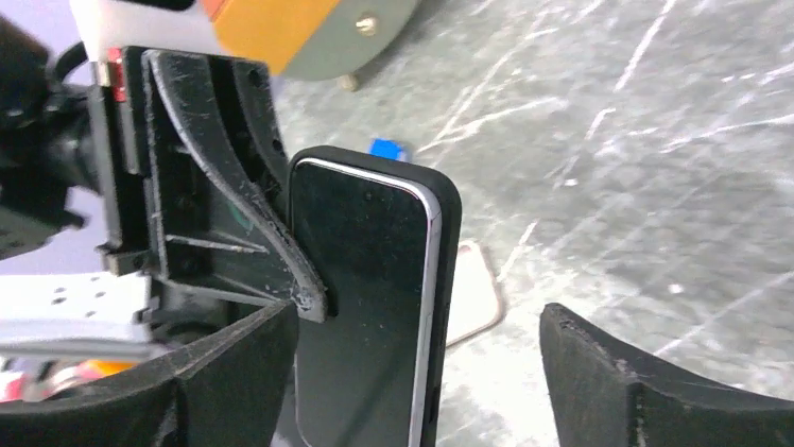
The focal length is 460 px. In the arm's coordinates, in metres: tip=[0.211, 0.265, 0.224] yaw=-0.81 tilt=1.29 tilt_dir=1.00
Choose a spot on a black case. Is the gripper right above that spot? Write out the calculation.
Black case: at (424, 175)
Where the gripper would land: (633, 361)
Gap right in the image ≈ 0.005 m (measured parallel to the ground, though from here the point appears left of the landing spot)
Gap up in the image ≈ 0.045 m
Image right, in the arm's axes = (cos(yaw), sin(yaw)) = (cos(-0.81), sin(-0.81)) = (0.689, -0.724)
Image up, in the arm's axes = (-sin(yaw), cos(yaw)) = (0.724, 0.689)
Move = gap right * image right + gap up * image up = 0.005 * (0.689, -0.724) + 0.045 * (0.724, 0.689) = (0.036, 0.027) m
New position = tip + move = (0.211, 0.265) + (0.036, 0.027) = (0.247, 0.292) m
Distance to move = sqrt(0.036^2 + 0.027^2) = 0.045 m
Lined up (within 0.02 m)? 0.045 >= 0.02, so no
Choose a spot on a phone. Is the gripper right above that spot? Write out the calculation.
Phone: at (374, 206)
Where the gripper would land: (633, 361)
Gap right in the image ≈ -0.016 m
Gap up in the image ≈ 0.039 m
Image right, in the arm's axes = (cos(yaw), sin(yaw)) = (cos(-0.81), sin(-0.81)) = (0.689, -0.724)
Image up, in the arm's axes = (-sin(yaw), cos(yaw)) = (0.724, 0.689)
Move = gap right * image right + gap up * image up = -0.016 * (0.689, -0.724) + 0.039 * (0.724, 0.689) = (0.017, 0.038) m
New position = tip + move = (0.211, 0.265) + (0.017, 0.038) = (0.228, 0.303) m
Distance to move = sqrt(0.017^2 + 0.038^2) = 0.042 m
Lined up (within 0.02 m)? 0.042 >= 0.02, so no
